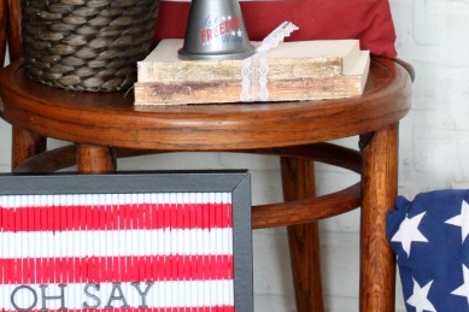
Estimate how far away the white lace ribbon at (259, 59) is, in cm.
288.3
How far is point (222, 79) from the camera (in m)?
2.88
